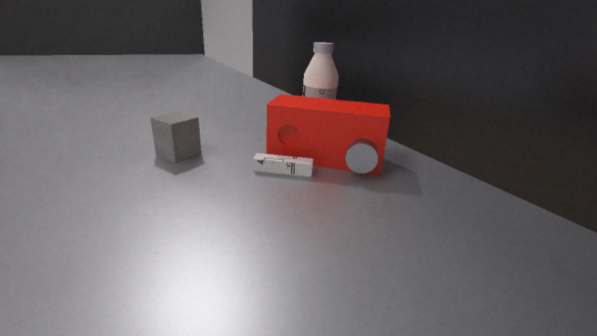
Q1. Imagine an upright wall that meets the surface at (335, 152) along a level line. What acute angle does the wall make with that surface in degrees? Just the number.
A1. 0

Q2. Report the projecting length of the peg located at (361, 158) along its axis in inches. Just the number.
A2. 0.9

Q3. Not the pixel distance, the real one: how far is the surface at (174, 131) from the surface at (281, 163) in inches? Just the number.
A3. 5.8

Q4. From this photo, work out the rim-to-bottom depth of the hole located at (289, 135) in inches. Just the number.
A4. 0.2

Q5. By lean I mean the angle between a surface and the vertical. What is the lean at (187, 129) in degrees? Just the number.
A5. 0

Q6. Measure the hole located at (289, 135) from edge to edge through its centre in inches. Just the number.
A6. 1.3

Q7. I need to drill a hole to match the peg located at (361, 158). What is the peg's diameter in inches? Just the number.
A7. 1.6

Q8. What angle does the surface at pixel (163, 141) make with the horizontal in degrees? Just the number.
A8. 90

